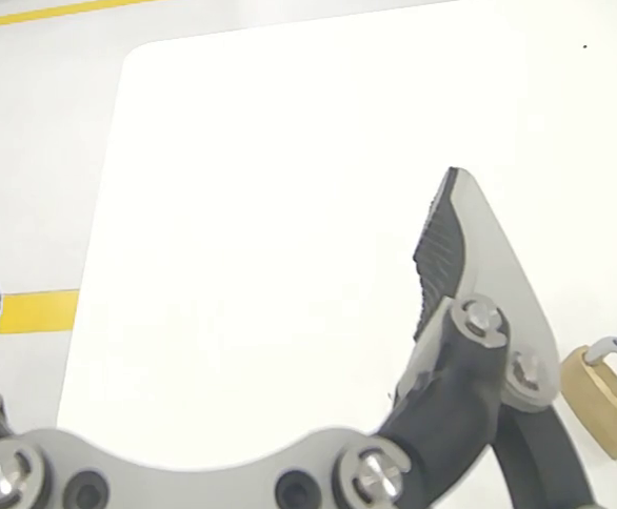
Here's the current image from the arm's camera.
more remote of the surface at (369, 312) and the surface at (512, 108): surface at (512, 108)
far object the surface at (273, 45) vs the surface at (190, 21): surface at (190, 21)
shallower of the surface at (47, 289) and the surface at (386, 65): surface at (386, 65)
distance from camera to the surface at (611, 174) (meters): 0.368
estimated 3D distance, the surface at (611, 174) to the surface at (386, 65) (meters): 0.181
